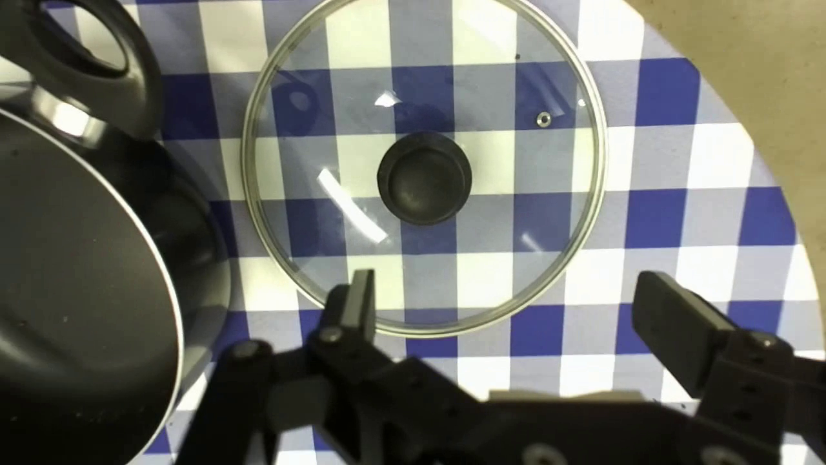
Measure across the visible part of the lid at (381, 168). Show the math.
Physical size ≈ 24.7 cm
Edge pixels: (242, 168), (605, 168)
Apparent size = 605 - 242 = 363 px
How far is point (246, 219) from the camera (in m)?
0.339
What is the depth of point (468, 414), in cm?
8.4
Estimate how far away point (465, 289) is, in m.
0.351
